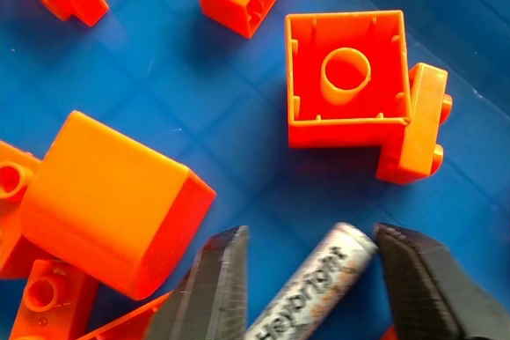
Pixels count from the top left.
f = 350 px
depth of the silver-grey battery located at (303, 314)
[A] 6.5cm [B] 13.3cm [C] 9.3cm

C

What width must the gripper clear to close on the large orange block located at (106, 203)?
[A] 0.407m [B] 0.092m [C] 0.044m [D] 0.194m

C

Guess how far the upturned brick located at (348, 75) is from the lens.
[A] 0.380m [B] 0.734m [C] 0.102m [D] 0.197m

C

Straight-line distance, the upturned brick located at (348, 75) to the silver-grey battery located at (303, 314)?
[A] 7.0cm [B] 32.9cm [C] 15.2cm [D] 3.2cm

A

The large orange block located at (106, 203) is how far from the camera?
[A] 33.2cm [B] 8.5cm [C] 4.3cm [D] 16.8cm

B

